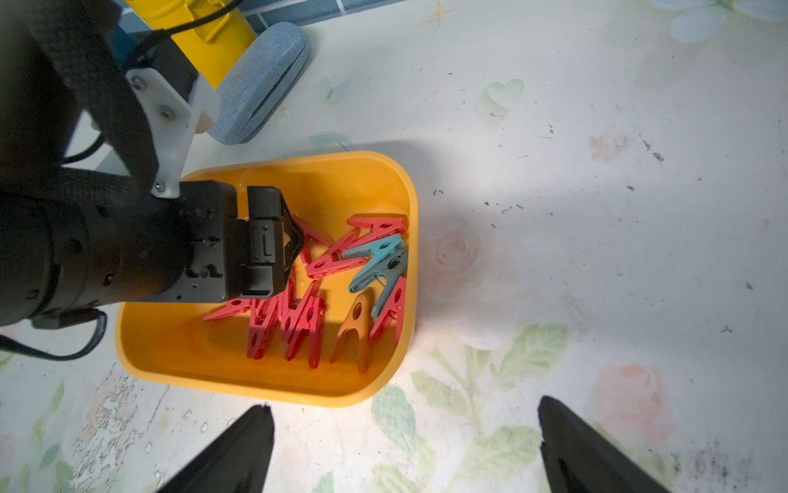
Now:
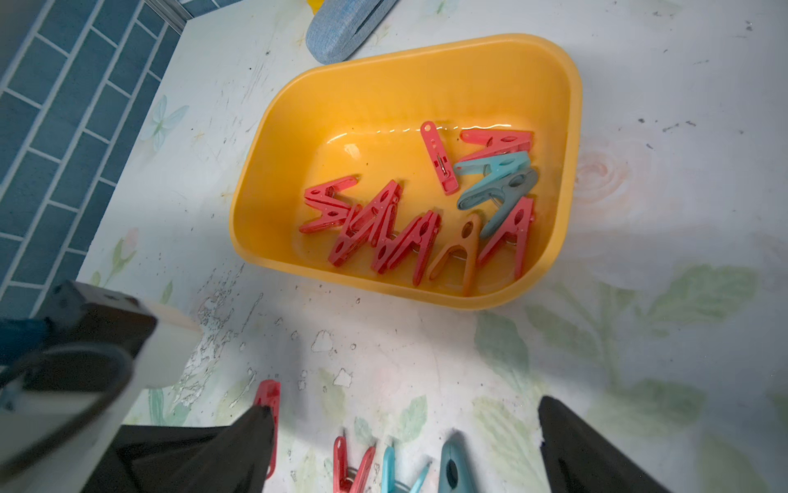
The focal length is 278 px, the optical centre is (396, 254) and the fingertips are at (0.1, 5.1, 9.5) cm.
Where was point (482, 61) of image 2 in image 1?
[349, 168]
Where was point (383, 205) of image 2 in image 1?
[283, 292]
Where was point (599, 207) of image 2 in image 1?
[461, 279]
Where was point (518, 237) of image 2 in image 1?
[398, 314]
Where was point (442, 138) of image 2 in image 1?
[334, 222]
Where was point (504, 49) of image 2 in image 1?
[362, 162]
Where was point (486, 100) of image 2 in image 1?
[363, 193]
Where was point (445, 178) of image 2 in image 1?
[336, 264]
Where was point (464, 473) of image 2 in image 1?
out of view
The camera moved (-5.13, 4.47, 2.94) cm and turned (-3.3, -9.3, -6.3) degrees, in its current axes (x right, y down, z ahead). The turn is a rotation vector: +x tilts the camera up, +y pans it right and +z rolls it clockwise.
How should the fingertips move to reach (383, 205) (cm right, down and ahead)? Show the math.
In image 1: (283, 292)
Lens distortion: small, but non-square pixels can throw off triangulation
Depth by eye ≈ 24.2 cm
Right of the camera ≈ -1.1 cm
Down from the camera ≈ -4.0 cm
From the fingertips = (right, down, depth) − fingertips = (-1.1, -4.0, 24.2) − (0.1, 5.1, 9.5) = (-1.2, -9.1, 14.7) cm
Would the fingertips close on that exact spot? no
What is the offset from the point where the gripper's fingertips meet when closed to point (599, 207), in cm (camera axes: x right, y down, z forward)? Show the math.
In image 1: (461, 279)
Lens distortion: small
Without the rotation = (461, 279) rotated by (3.3, 9.3, 6.3) degrees = (508, 274)
Parallax in x = 508 − 599 = -91 px
Pixels from centre = 508 − 396 = 112 px
Depth = (focal length × move right − pixels from centre × move ahead) / parallax = (278 × (-5.13) − 112 × 2.94) / (-91) = (-1426.14 − 329.28) / (-91) = -1755.42 / (-91) = 19.3 cm
Right of the camera ≈ 14.1 cm
Down from the camera ≈ -3.1 cm
From the fingertips = (right, down, depth) − fingertips = (14.1, -3.1, 19.3) − (0.1, 5.1, 9.5) = (14.0, -8.2, 9.8) cm
Would the fingertips close on that exact spot? no
